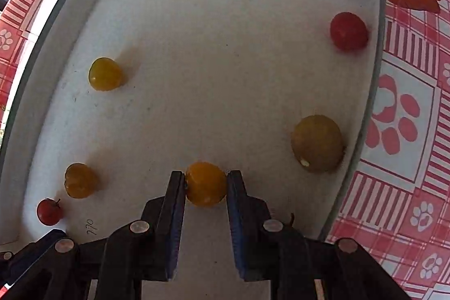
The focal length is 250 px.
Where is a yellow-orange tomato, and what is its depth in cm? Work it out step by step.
Position in the image: (204, 179)
Edge pixels: (205, 162), (205, 206)
Size in pixels = 206 - 162 = 44 px
True size ≈ 2.2 cm
Distance from the camera = focal length × true size / size in pixels = 250 × 2.2 / 44 = 12.5 cm
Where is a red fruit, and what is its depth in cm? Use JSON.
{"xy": [348, 33], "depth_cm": 11.2}
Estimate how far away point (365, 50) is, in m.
0.118
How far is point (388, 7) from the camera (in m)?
0.122
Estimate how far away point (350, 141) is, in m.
0.098
